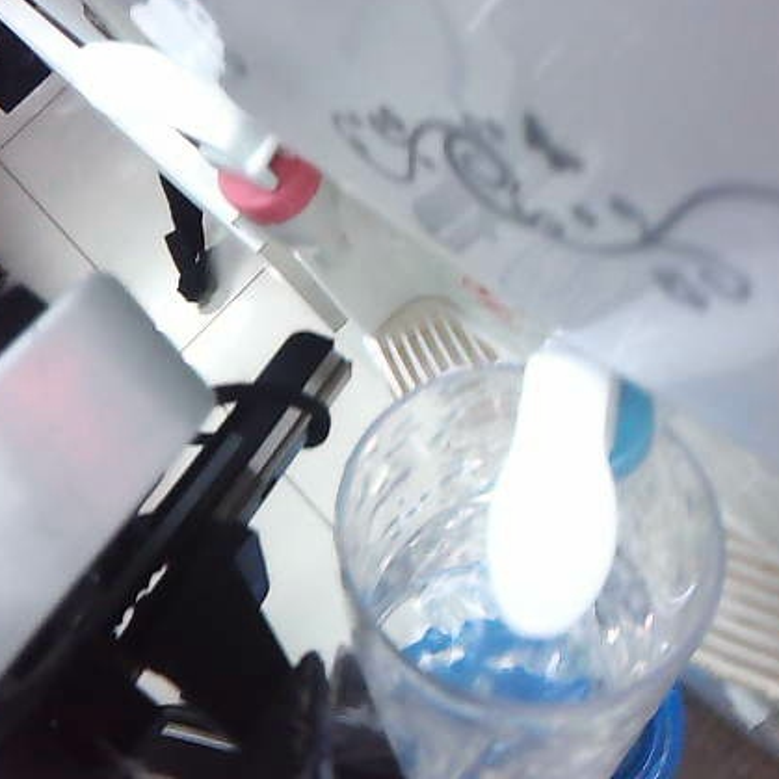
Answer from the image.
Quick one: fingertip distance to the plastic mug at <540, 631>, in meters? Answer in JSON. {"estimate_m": 0.040}
